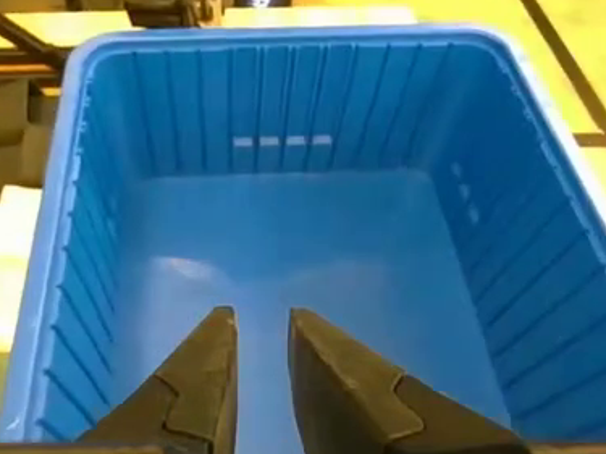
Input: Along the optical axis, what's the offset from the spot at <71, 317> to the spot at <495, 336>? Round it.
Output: The front-to-back separation from the spot at <71, 317> back to the spot at <495, 336> is 18 cm.
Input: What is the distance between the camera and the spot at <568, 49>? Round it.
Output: From where the picture was taken, the spot at <568, 49> is about 236 cm away.
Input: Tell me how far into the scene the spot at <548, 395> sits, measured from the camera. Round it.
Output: The distance between the lens and the spot at <548, 395> is 48 cm.
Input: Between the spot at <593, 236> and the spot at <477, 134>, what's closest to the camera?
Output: Of the spot at <593, 236> and the spot at <477, 134>, nearest the camera position is the spot at <593, 236>.
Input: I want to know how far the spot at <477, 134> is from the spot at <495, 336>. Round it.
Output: Between the spot at <477, 134> and the spot at <495, 336>, the distance is 21 cm.
